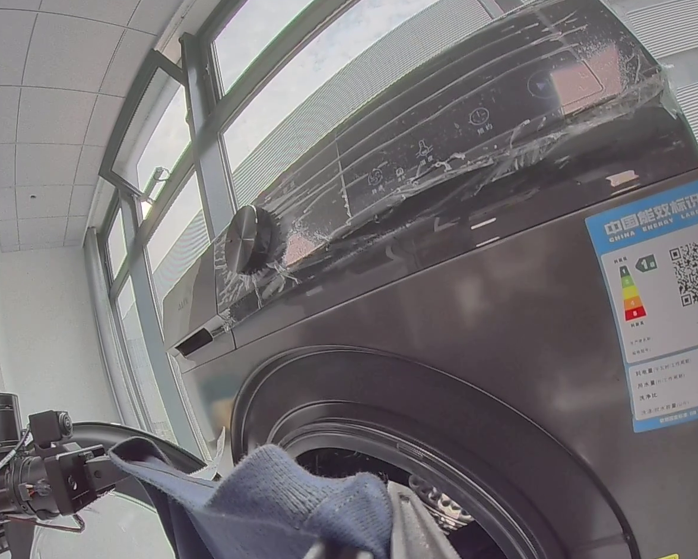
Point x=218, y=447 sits 0.379m from the camera.
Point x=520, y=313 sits 0.141m from the camera.
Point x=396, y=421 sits 0.206m from the camera.
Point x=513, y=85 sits 0.130m from the camera.
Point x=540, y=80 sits 0.121m from the camera.
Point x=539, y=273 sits 0.134m from the camera.
